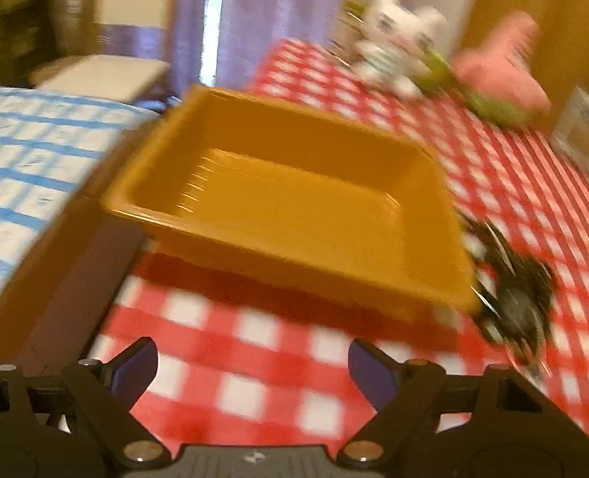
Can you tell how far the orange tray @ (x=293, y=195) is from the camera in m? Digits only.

0.38

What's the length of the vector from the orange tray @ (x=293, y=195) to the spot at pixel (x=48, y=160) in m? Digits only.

0.69

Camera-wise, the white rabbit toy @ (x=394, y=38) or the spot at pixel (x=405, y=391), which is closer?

spot at pixel (x=405, y=391)

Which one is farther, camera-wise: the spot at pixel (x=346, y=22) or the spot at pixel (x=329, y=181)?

spot at pixel (x=346, y=22)

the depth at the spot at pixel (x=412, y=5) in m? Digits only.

1.29

